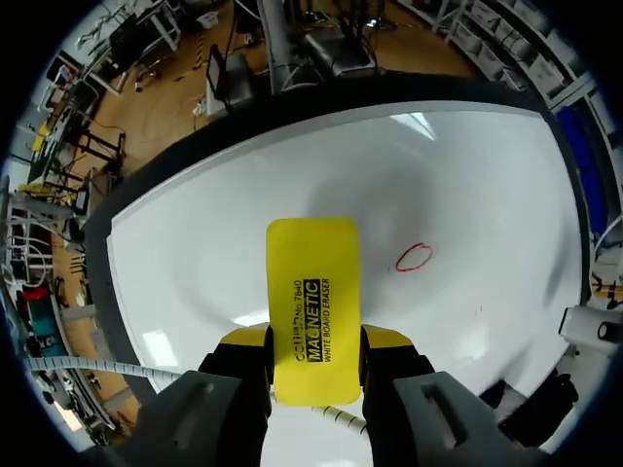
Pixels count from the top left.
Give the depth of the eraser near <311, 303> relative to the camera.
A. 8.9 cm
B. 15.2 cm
A
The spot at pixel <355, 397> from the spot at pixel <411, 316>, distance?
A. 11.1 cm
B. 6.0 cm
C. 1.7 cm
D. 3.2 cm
A
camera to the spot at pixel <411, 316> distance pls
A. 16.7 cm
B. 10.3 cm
A
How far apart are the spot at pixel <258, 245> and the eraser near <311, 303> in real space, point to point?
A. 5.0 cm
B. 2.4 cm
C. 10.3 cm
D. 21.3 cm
C
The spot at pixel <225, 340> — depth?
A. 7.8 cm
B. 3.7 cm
A
